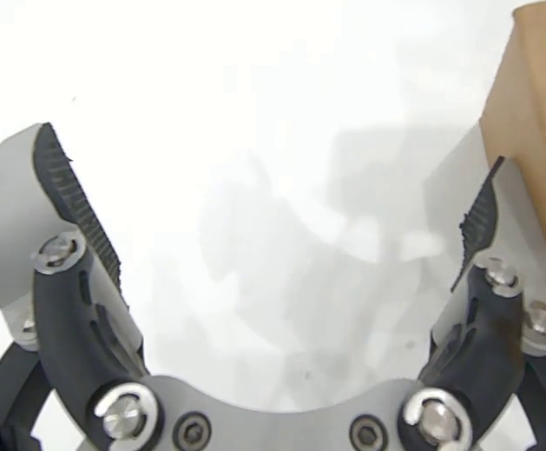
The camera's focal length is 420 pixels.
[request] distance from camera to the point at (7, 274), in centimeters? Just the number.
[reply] 8.3
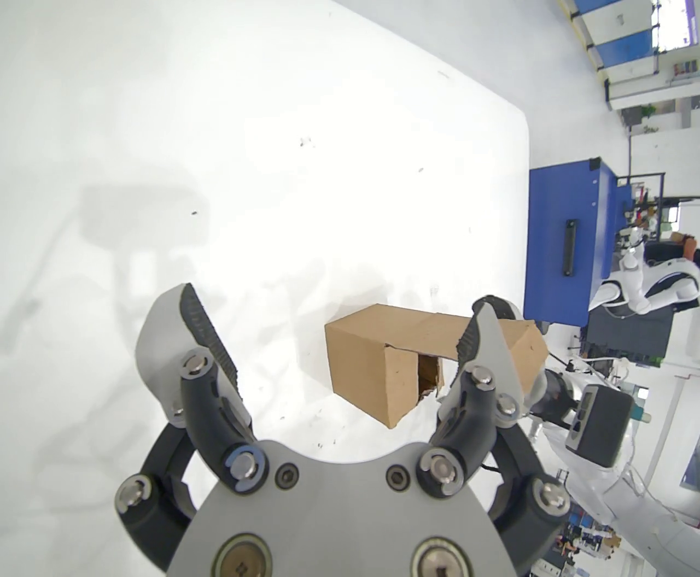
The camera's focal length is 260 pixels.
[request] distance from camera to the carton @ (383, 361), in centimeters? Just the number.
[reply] 21.0
